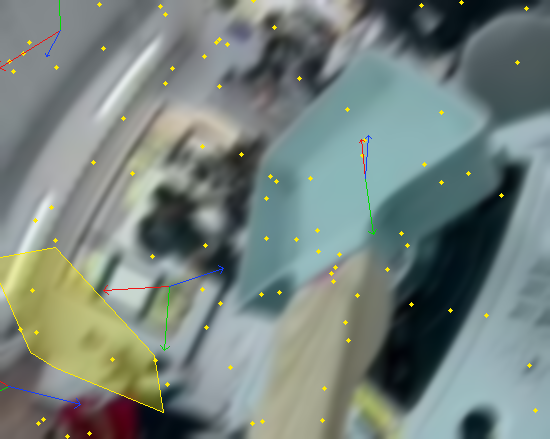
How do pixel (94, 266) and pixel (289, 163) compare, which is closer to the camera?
pixel (289, 163)
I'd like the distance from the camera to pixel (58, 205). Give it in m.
3.72
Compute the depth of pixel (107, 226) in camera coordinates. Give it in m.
4.47
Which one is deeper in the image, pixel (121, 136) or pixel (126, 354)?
pixel (121, 136)
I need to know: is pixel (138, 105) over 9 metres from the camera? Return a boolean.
false
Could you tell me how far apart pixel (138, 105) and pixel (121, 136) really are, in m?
0.59
